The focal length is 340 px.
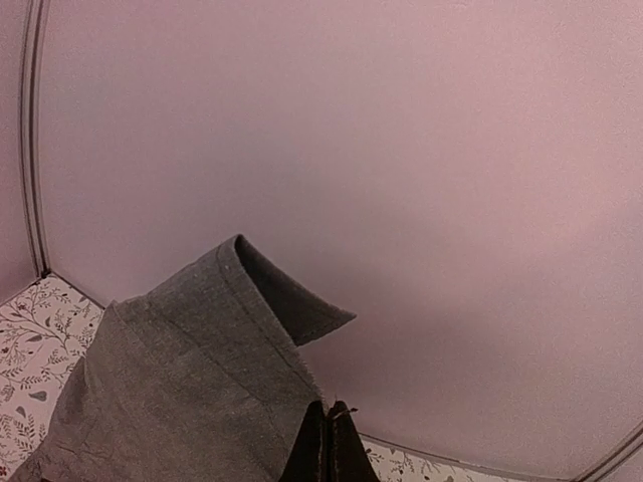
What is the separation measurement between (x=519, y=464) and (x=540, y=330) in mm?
310

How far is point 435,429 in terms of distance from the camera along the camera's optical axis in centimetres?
44.5

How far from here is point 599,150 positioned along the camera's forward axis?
0.256m

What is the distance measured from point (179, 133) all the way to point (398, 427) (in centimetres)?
51.1

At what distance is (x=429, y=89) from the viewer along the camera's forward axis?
0.287 meters

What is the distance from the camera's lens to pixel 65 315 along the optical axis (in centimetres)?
48.4

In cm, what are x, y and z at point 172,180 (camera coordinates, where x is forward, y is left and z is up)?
(40.0, 19.0, 7.4)

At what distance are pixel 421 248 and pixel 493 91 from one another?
0.573ft

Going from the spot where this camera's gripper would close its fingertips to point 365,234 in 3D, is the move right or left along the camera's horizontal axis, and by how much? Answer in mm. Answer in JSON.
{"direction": "right", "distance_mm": 43}

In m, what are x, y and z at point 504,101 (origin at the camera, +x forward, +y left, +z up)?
(0.271, -0.169, 0.128)

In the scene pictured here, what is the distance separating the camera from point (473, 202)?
316 millimetres

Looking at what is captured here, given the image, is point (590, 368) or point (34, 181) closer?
point (590, 368)

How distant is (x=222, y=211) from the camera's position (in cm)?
39.7

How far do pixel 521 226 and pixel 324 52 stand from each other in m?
0.263

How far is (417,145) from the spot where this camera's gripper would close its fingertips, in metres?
0.275

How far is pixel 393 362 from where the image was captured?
414 mm

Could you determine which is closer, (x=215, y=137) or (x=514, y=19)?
(x=514, y=19)

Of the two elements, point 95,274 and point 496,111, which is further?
point 95,274

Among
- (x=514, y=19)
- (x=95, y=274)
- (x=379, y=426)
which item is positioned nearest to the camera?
(x=514, y=19)

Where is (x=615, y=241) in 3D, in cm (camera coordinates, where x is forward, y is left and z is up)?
(28.1, -32.1, -0.3)

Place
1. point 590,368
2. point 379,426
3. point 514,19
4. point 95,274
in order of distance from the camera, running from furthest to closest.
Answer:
point 95,274, point 379,426, point 590,368, point 514,19

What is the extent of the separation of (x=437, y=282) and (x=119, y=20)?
0.518 m

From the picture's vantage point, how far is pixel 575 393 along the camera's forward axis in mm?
362

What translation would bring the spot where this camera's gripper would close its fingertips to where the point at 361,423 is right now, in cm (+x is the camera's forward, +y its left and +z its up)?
(38.3, -5.7, -23.3)

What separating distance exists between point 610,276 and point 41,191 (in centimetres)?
89.4

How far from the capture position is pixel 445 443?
0.453m

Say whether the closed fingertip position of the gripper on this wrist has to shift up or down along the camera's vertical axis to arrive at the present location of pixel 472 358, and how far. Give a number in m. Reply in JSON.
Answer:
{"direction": "down", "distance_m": 0.097}
